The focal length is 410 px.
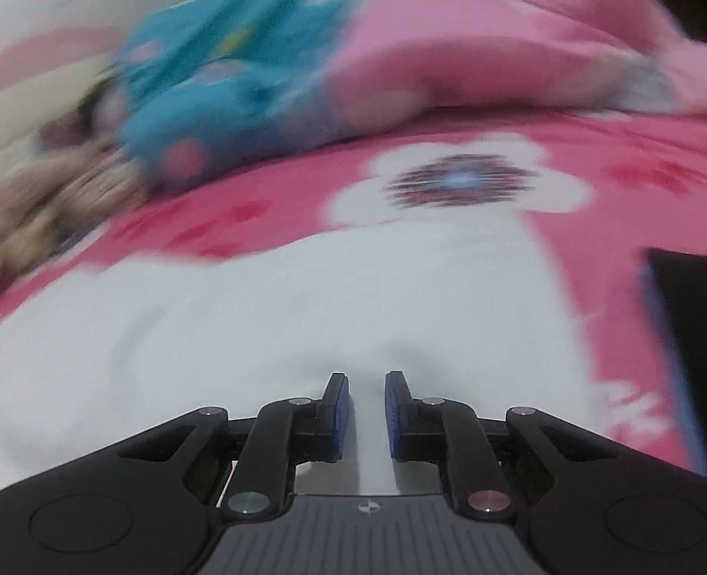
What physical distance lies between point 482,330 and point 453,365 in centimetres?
3.0

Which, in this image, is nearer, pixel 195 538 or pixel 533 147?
pixel 195 538

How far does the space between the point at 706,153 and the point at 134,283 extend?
609 mm

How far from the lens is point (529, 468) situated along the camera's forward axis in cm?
7.1

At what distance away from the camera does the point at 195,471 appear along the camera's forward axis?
6.8 cm

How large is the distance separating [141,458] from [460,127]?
0.520m

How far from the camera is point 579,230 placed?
0.862ft

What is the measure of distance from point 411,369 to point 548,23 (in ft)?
1.848

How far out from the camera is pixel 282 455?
7.3 centimetres

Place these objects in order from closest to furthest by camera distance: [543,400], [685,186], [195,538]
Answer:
[195,538] → [543,400] → [685,186]

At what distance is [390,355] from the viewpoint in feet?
0.562

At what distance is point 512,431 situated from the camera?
84 mm

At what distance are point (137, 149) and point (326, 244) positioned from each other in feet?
1.365

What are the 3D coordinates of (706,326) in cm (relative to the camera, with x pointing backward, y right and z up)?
(-13.2, 15.7, -1.8)

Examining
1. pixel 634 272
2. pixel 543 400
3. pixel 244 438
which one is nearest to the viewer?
pixel 244 438

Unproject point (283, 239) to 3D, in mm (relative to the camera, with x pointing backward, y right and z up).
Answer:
(-363, -63, 43)

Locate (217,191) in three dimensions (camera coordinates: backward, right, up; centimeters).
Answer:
(-52.2, -18.4, 12.8)

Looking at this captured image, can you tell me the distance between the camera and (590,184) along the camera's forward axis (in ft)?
1.046

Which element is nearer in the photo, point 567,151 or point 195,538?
point 195,538

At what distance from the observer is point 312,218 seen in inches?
15.14

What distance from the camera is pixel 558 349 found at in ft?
0.541

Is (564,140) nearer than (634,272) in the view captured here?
No

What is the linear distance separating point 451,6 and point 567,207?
1.275ft
